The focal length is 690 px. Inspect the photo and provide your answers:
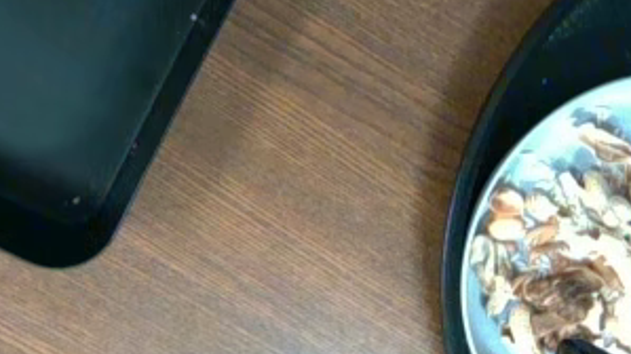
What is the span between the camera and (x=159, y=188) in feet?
1.03

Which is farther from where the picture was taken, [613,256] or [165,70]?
[613,256]

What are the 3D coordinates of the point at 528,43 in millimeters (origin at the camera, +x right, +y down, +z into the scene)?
(95, -61, 323)

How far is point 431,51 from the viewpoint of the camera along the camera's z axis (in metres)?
0.33

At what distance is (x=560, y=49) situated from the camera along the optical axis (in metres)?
0.34

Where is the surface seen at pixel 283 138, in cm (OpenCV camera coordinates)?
(-1.6, -1.8, 32.1)

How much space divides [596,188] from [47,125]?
0.841 feet

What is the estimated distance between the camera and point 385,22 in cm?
32.2

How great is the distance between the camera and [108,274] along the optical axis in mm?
315

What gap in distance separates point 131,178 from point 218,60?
67 millimetres

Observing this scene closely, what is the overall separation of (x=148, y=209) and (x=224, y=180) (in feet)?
0.12

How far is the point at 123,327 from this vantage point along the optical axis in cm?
32.0

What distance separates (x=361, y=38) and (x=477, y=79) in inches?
2.34

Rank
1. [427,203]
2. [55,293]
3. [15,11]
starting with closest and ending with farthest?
[15,11] → [55,293] → [427,203]

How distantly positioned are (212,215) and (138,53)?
8.3 cm

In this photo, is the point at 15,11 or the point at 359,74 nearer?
the point at 15,11

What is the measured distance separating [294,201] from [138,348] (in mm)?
103

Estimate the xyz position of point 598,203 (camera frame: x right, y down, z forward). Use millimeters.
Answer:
(130, 12, 341)

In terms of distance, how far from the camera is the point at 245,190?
32.1cm

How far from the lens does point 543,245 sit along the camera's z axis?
341 millimetres

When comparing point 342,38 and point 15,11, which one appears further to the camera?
point 342,38

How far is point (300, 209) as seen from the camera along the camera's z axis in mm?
328

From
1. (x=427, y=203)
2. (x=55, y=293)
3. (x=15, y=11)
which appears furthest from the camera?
(x=427, y=203)
